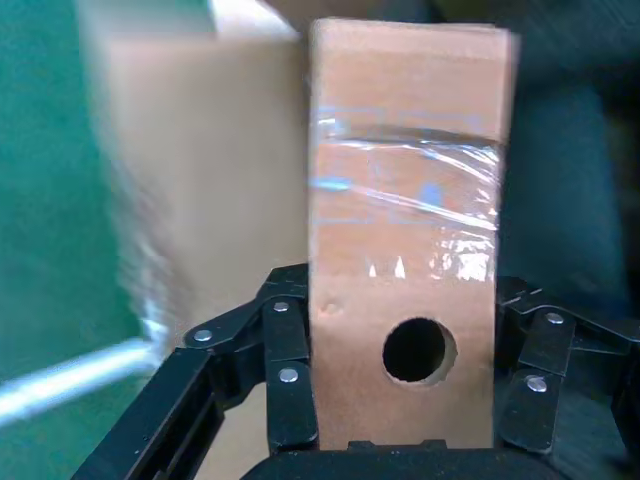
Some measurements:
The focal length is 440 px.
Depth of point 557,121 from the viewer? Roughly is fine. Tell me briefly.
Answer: 326 mm, roughly.
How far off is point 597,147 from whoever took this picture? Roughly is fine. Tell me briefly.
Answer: Approximately 324 mm.
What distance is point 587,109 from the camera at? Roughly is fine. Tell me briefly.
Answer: I'd say 321 mm.
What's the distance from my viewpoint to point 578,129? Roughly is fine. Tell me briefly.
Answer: It's 324 mm away.
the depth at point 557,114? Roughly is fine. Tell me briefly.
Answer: Looks like 326 mm.
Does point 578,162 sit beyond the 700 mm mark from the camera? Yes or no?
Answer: No
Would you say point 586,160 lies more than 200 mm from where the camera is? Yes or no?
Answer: Yes
